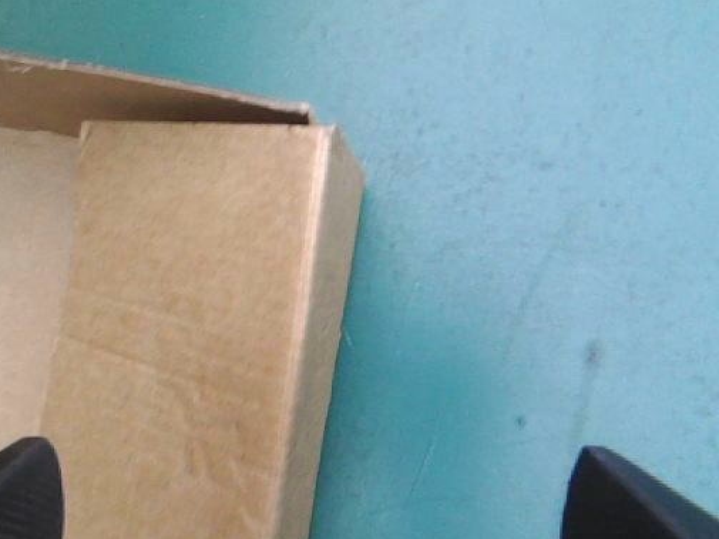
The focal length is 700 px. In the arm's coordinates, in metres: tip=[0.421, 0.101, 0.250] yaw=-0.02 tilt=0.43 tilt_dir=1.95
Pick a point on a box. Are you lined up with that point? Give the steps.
Box: pixel (171, 274)
Where the gripper would land: (379, 400)
Offset right in the picture ≈ -0.059 m
Offset up in the picture ≈ 0.044 m
Picture right, in the arm's axes = (cos(yaw), sin(yaw)) = (cos(-0.02), sin(-0.02)) = (1.000, -0.020)
Picture up, in the arm's axes = (-sin(yaw), cos(yaw)) = (0.020, 1.000)
Move = offset right × picture right + offset up × picture up = -0.059 × (1.000, -0.020) + 0.044 × (0.020, 1.000) = (-0.058, 0.045) m
New position = tip + move = (0.421, 0.101) + (-0.058, 0.045) = (0.363, 0.146) m
Distance to move = √((-0.058)² + 0.045²) = 0.073 m
Lined up (within 0.02 m)? 0.073 ≥ 0.02, so no
